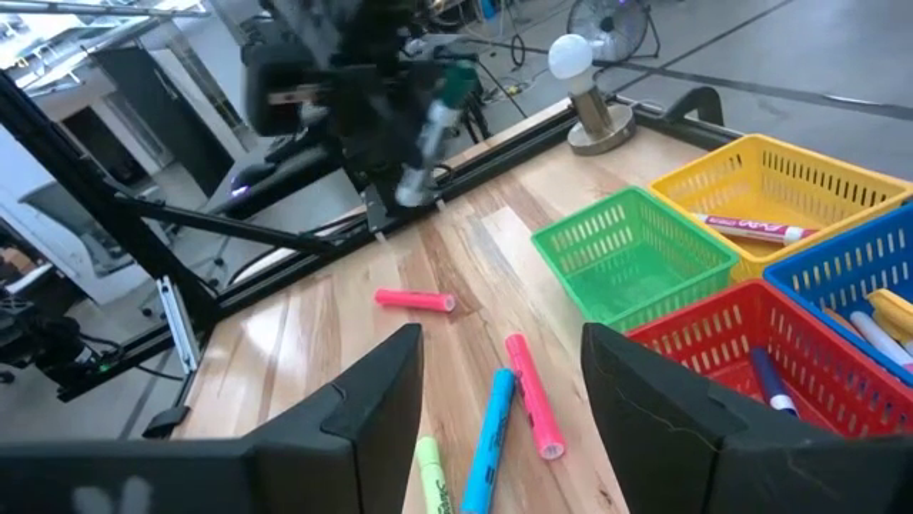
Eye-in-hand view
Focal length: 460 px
If arms enter from the left and right edges of the photo and the nearer arm always does the grasp, should the right arm take the blue basket at pixel [860, 261]?
Answer:
Yes.
Would a gripper entering from the right border of the photo reach the red basket at pixel [850, 399] sooner than one entering from the left border?
Answer:
Yes.
To make the centring error on the red basket at pixel [850, 399] worse, should the camera be rotated left or right?
Answer:
Left.
